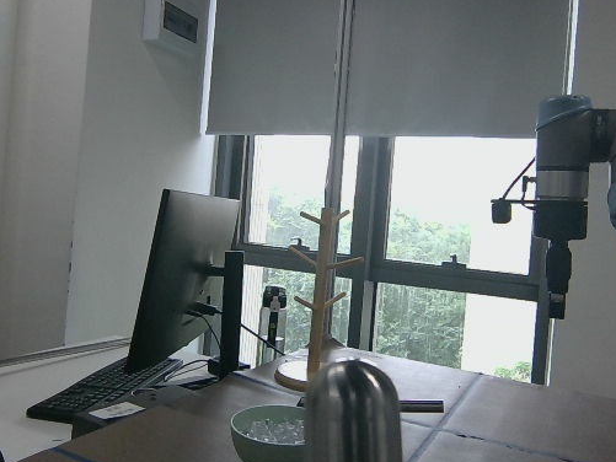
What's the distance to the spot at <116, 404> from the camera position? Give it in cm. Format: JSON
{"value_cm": 102}
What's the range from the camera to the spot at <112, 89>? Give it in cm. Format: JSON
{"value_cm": 223}
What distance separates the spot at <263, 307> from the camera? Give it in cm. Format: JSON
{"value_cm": 142}
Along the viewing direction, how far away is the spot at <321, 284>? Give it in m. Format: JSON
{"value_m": 1.17}
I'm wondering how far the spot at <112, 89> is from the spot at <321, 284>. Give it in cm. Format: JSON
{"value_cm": 148}
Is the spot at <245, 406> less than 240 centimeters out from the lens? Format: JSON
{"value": true}
